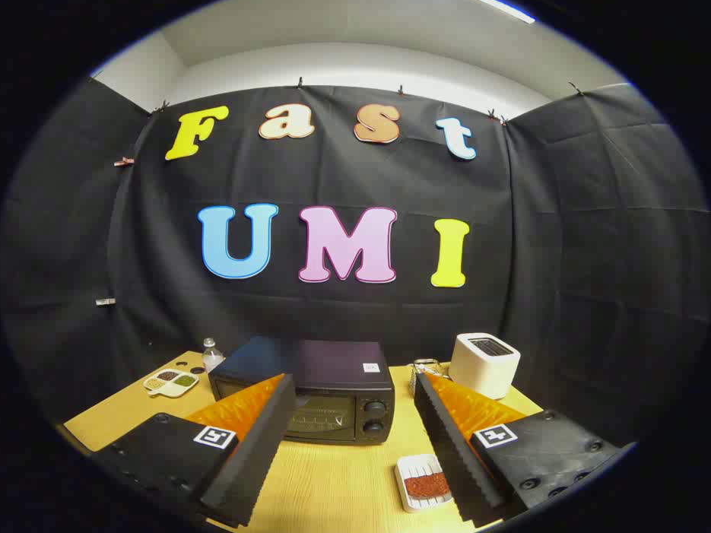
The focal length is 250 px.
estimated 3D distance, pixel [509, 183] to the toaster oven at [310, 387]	1230 millimetres.
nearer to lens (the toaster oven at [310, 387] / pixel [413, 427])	The toaster oven at [310, 387].
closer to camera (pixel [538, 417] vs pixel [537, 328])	Pixel [538, 417].
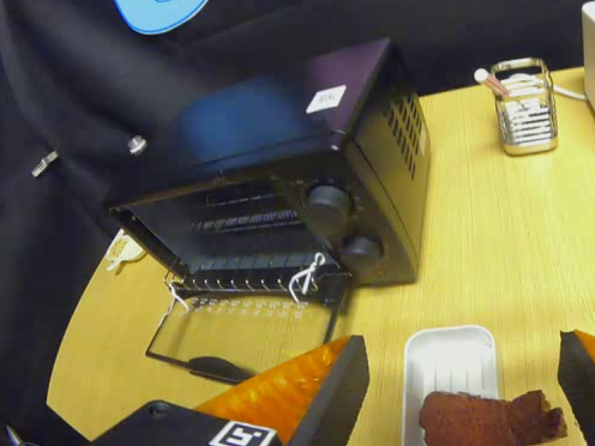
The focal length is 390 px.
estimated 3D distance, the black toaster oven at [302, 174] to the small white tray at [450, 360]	189 millimetres.
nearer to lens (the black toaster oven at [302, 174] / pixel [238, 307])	The black toaster oven at [302, 174].
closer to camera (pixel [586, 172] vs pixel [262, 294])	Pixel [586, 172].
